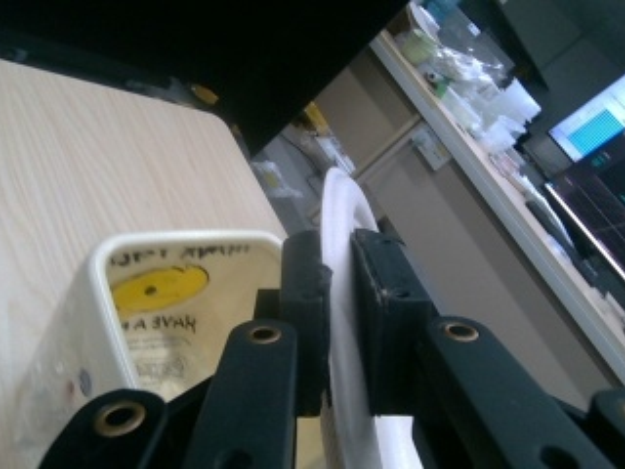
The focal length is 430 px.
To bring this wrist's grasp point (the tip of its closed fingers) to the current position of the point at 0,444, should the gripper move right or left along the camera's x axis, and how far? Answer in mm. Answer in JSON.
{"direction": "left", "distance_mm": 197}

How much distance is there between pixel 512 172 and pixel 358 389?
6.015 ft

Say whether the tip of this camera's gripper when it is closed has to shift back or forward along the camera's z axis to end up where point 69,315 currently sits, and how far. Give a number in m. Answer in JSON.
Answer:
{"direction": "forward", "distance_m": 0.098}

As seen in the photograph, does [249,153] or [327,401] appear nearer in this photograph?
[327,401]

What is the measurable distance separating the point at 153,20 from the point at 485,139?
1.28 meters

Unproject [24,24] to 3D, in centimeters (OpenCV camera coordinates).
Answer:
(-81.4, -59.4, 115.9)

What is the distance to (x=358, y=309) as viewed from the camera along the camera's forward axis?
8.8 cm

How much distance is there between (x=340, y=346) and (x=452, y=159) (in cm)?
160.8

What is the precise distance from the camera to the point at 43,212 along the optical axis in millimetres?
365

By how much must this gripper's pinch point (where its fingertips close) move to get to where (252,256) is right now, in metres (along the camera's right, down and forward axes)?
(-0.050, 0.011, 0.211)

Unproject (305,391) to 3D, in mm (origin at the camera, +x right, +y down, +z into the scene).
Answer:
(-1, 28, 76)

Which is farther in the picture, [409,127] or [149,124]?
[409,127]

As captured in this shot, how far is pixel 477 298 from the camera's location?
5.071 ft

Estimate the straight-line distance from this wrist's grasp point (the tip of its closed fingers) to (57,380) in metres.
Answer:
0.18

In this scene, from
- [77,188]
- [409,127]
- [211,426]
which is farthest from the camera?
[409,127]

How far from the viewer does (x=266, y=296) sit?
0.286 feet

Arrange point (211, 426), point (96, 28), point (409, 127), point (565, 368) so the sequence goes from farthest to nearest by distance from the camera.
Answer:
1. point (409, 127)
2. point (565, 368)
3. point (96, 28)
4. point (211, 426)

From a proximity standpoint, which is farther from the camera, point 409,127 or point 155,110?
point 409,127

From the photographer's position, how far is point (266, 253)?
1.060 ft

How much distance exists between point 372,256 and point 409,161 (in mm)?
1666

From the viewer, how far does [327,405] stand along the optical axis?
0.08 meters

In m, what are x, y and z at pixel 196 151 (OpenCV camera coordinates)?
(-0.158, -0.113, 0.570)

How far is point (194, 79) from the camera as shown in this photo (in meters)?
1.67

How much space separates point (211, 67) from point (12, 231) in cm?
144.9

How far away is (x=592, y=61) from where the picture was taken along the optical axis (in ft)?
12.67

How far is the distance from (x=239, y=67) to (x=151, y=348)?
1.52 metres

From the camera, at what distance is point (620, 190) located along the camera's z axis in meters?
1.60
